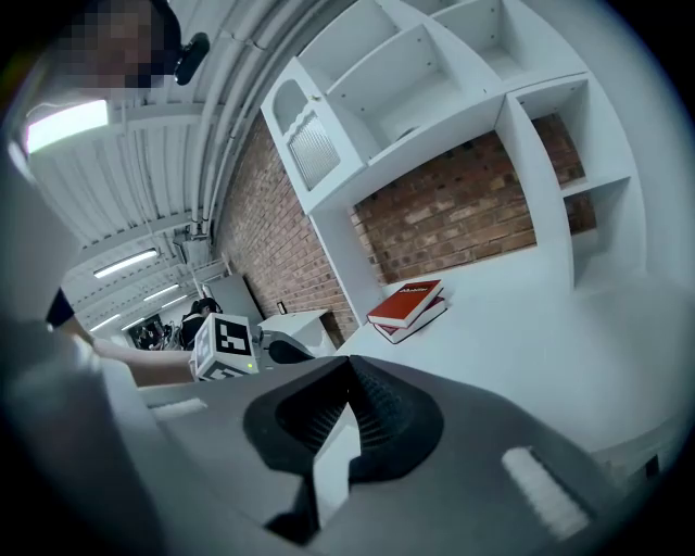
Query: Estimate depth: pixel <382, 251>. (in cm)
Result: Depth: 81.8 centimetres.
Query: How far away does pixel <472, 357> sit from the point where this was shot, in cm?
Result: That's 27.8 centimetres.
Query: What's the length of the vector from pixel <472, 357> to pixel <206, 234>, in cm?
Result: The distance is about 349.8 centimetres.
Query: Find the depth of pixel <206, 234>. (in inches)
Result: Around 89.1 inches.
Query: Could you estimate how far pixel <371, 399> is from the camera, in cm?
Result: Its depth is about 7.7 centimetres.
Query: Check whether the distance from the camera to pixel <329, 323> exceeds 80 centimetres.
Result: Yes
